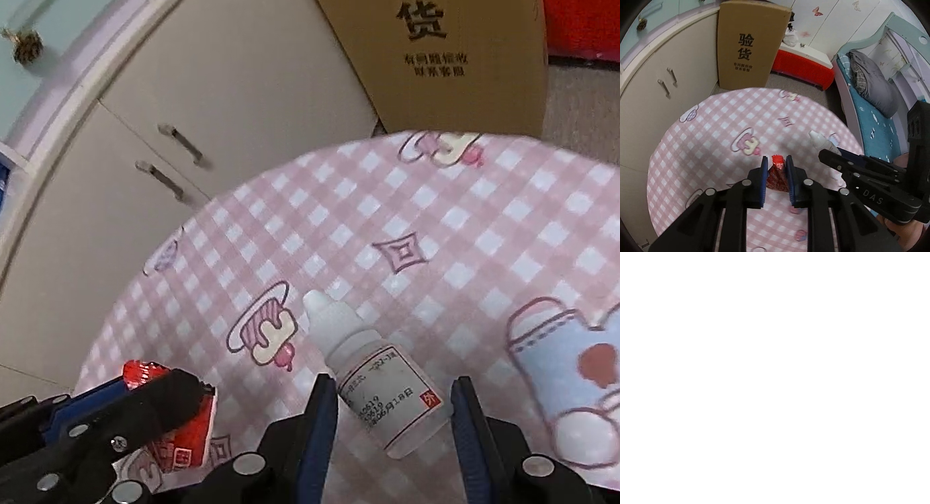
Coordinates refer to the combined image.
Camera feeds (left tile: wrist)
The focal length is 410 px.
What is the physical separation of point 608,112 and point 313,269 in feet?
3.75

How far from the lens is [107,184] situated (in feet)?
1.83

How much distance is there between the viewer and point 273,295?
0.25 m

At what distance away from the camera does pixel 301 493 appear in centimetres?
7.4

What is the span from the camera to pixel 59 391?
515 mm

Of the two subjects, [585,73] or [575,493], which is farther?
[585,73]

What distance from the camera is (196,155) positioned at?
0.67m

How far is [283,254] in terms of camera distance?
0.27 m

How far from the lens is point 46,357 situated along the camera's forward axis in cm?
49.8

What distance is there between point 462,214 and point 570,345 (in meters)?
0.09

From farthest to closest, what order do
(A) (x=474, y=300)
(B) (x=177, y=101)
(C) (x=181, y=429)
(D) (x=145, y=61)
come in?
(B) (x=177, y=101), (D) (x=145, y=61), (A) (x=474, y=300), (C) (x=181, y=429)

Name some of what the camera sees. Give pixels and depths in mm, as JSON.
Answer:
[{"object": "small white dropper bottle", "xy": [376, 382], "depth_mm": 109}, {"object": "wrapper", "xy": [186, 439], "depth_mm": 139}]

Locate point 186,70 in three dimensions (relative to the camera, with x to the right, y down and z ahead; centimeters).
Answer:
(-21.8, -30.2, 62.9)

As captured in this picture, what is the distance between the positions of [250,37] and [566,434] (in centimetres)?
79.8

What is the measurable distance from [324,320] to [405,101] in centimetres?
101.2

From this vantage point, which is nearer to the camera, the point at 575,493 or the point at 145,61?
the point at 575,493

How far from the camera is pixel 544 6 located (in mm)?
859

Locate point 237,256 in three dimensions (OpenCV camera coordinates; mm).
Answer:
(-50, 2, 285)
